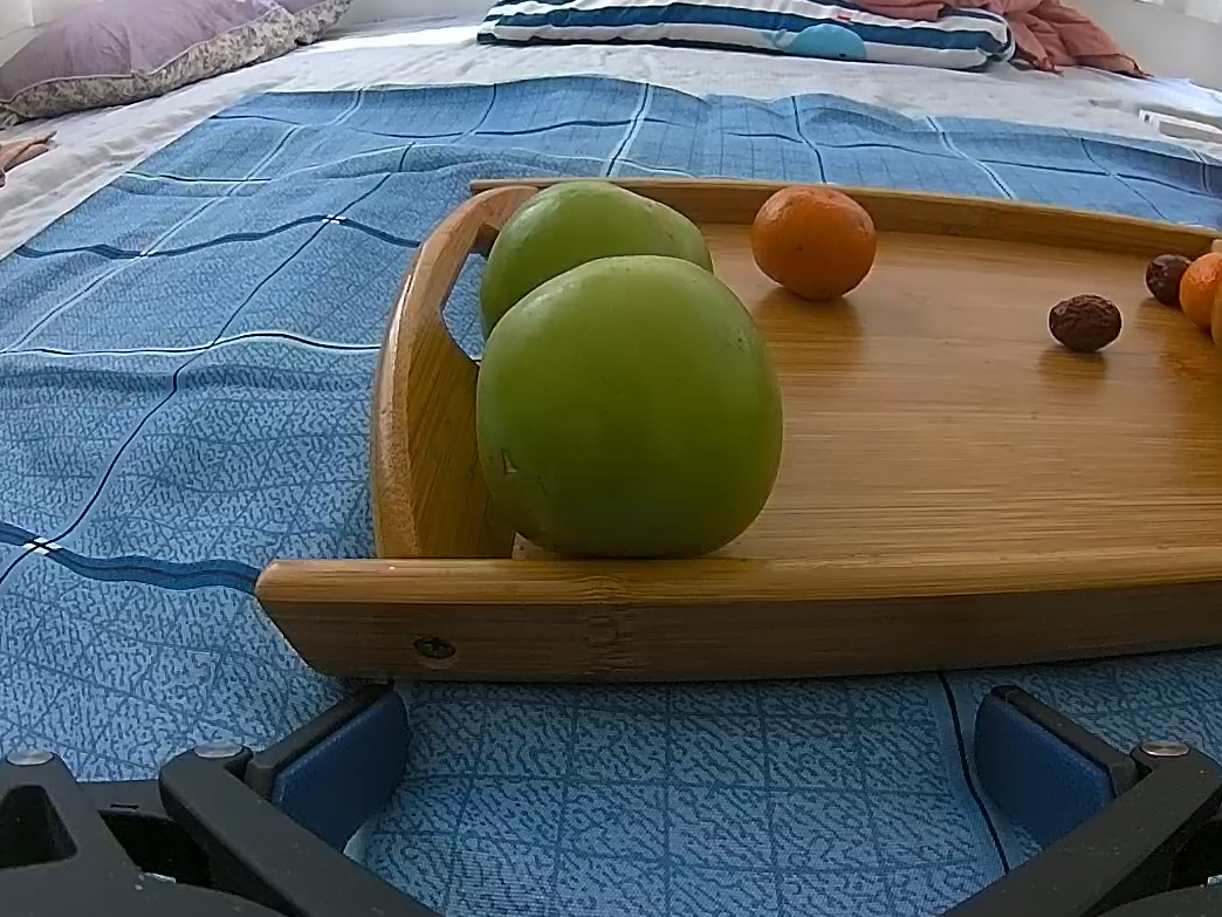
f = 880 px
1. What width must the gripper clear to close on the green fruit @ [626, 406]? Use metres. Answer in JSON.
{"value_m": 0.053}
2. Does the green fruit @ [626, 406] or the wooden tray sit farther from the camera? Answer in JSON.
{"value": "wooden tray"}
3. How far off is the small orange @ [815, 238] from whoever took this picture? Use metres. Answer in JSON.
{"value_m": 0.275}
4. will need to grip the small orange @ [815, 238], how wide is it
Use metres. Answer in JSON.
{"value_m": 0.041}
